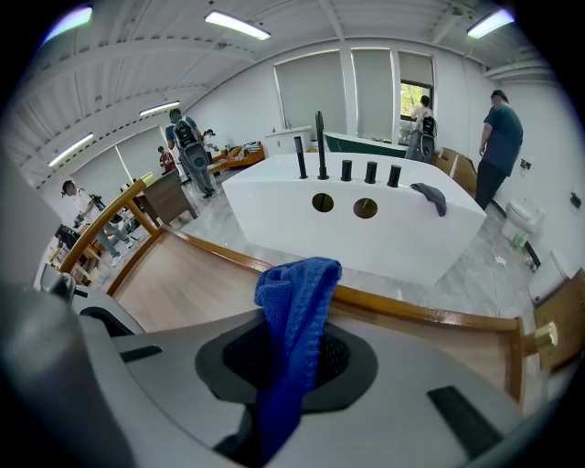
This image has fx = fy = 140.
how far away is the blue cloth at (297, 293) from the camera in this shot
(in centimeters) Round it. -> 8 centimeters
Using depth, how far is point (224, 271) from point (346, 143) (centimeters)? Round it. -> 227 centimeters
60 centimeters — is point (388, 167) closer than that to the camera? (Y/N) -> N
Looking at this photo, what's the depth of point (257, 279) (centimeters)? Round it. -> 14 centimeters
Depth-wise, which is further back, point (166, 175) or point (419, 233)? -> point (166, 175)
